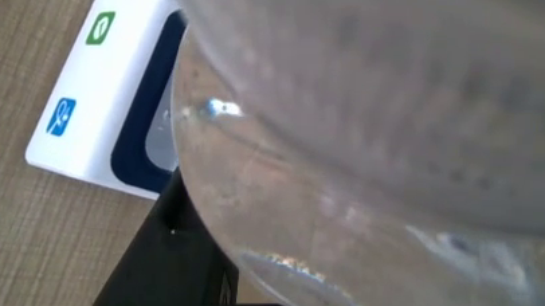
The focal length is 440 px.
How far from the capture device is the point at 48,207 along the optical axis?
0.254 m

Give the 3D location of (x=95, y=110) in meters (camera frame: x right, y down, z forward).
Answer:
(-0.088, -0.022, 0.229)

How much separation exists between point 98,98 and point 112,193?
2.68 inches

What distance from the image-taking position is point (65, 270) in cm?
26.3

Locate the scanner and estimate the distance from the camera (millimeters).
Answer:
[91,105], 231 millimeters

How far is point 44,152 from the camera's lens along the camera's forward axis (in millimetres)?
237

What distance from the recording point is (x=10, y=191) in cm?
24.1

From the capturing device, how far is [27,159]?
0.241 metres

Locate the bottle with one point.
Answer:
(426, 120)

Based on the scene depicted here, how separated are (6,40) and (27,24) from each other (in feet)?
0.044

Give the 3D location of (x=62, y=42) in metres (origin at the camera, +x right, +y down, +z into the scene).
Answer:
(-0.115, -0.062, 0.249)

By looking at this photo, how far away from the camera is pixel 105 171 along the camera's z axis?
0.230 meters

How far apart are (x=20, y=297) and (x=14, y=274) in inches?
0.52

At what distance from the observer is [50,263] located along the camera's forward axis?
0.845ft

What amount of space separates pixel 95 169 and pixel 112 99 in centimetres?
3.6

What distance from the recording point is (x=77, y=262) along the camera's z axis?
0.266 m
